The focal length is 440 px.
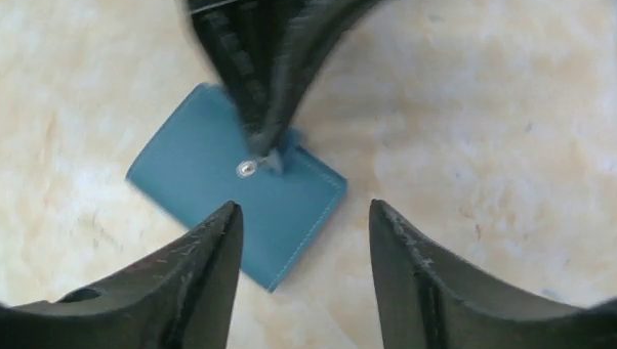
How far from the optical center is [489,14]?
285 mm

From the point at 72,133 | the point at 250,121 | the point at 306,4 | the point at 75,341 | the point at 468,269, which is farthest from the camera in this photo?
the point at 72,133

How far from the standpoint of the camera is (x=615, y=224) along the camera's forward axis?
271 millimetres

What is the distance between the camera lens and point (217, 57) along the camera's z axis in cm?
21.5

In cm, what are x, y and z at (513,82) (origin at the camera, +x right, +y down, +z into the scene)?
(13.3, -6.0, 28.0)

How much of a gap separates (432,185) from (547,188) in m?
0.073

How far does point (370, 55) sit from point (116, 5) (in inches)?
6.55

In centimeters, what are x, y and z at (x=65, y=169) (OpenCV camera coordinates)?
(-14.6, -0.3, 26.7)

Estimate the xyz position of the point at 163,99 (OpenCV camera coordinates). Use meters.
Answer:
(-0.090, -0.046, 0.274)

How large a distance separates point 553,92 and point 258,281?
0.219 m

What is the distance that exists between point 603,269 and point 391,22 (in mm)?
202

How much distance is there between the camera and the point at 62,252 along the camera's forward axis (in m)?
0.262

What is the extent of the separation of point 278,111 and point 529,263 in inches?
7.07

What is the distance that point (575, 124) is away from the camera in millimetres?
278

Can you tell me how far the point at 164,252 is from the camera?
0.101 m

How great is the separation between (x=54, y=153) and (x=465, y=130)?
0.828 ft

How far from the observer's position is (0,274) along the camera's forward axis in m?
0.260

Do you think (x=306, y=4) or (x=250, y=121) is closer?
(x=306, y=4)

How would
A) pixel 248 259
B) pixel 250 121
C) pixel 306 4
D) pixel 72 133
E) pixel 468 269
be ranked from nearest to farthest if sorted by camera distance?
pixel 468 269 → pixel 306 4 → pixel 250 121 → pixel 248 259 → pixel 72 133

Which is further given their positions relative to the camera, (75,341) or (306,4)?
(306,4)

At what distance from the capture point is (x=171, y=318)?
0.075m

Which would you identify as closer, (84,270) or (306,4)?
(306,4)

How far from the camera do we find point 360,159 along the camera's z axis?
10.70 inches
